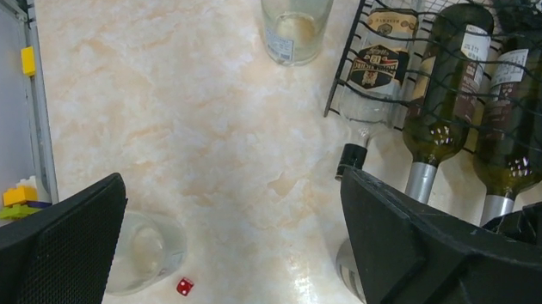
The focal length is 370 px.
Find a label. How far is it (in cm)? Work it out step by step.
Pixel: (280, 45)
Endpoints: (266, 40), (293, 53)
Size in pixels = sqrt((293 - 266)^2 + (53 - 40)^2) = 30 px
True size ≈ 4.2 cm
Depth = focal length * true size / size in pixels = 370 * 4.2 / 30 = 51.8 cm
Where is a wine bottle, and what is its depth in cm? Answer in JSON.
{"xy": [437, 122], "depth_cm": 44.8}
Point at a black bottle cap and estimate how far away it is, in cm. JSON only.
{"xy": [354, 152], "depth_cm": 46.1}
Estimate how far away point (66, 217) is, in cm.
9.5
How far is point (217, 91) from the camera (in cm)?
57.0
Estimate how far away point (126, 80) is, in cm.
59.2
